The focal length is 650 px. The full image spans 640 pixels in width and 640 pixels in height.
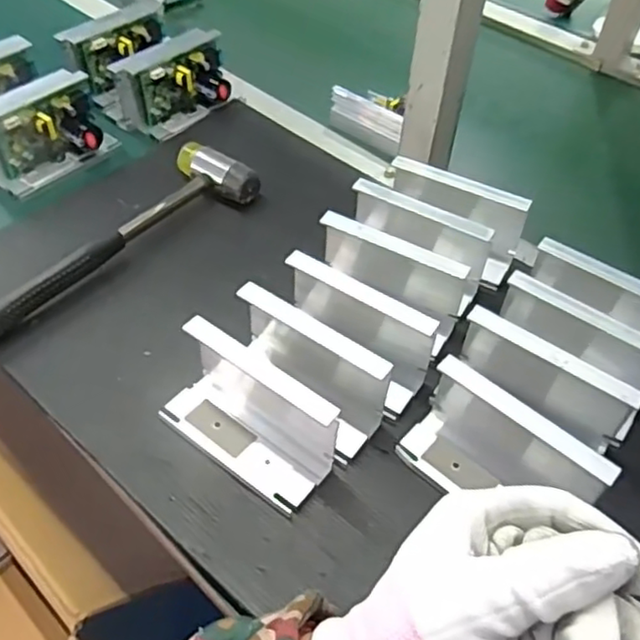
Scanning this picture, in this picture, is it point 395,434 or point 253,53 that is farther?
point 253,53

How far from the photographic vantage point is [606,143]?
2.586 feet

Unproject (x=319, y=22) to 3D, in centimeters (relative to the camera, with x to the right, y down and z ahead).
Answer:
(-0.1, -57.4, 124.6)

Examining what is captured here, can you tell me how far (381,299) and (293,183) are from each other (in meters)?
0.237

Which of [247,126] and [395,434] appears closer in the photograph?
[395,434]

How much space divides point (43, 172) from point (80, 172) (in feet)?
0.122

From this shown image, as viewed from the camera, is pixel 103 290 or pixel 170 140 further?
pixel 170 140

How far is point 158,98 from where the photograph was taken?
0.728 metres

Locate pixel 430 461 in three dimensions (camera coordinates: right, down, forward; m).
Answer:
(0.081, 0.103, 0.470)

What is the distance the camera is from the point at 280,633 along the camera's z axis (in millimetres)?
275

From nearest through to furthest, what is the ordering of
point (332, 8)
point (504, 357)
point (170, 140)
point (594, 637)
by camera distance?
point (594, 637), point (504, 357), point (170, 140), point (332, 8)

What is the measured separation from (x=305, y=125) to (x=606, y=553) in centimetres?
63.5

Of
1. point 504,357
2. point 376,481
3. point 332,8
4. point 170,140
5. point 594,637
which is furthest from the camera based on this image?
point 332,8

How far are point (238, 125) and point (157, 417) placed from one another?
1.293 feet

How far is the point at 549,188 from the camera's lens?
73.3 centimetres

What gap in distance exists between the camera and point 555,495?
258 millimetres

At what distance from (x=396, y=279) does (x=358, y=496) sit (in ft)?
0.707

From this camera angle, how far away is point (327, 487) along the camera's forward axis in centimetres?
46.3

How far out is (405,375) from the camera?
52.7 centimetres

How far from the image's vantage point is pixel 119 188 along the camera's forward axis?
0.674 metres

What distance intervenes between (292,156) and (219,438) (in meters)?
0.359

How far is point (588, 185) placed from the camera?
738 millimetres

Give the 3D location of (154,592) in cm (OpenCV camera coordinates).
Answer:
(-14.4, 23.7, 56.1)
